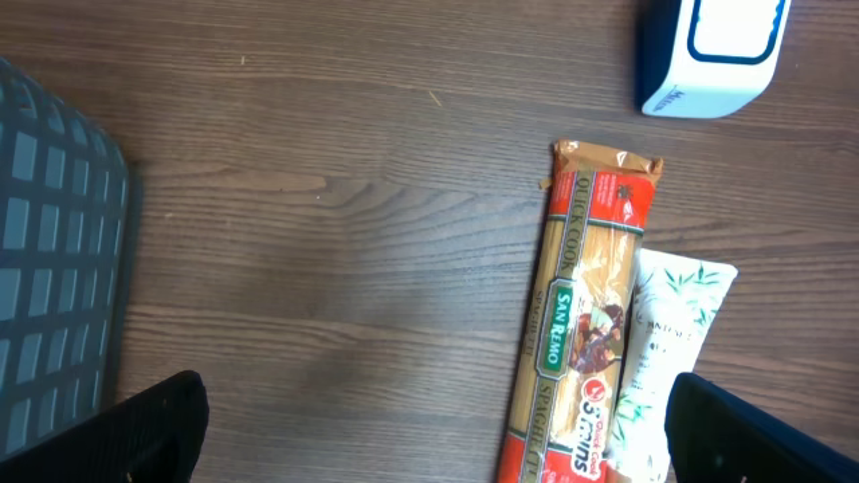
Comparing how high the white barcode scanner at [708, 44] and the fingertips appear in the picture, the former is higher.
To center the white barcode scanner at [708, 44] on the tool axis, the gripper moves 22.1 centimeters right and 6.3 centimeters up.
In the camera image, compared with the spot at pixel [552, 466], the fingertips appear higher.
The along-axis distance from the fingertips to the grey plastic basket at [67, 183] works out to 18.9 centimeters.
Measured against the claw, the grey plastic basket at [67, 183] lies left.
